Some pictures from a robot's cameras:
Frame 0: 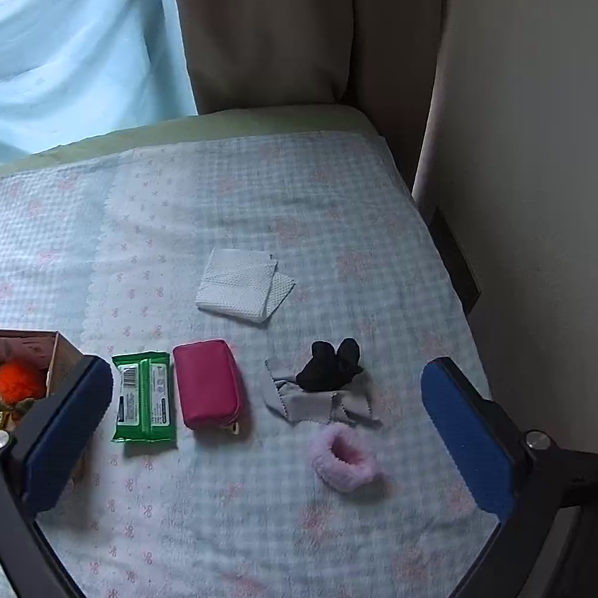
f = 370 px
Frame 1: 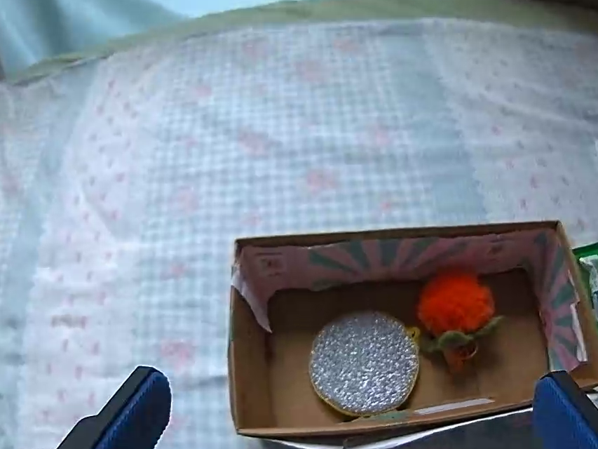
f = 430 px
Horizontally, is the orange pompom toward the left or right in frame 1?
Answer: right
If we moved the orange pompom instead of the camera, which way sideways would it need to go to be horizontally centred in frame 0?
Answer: right
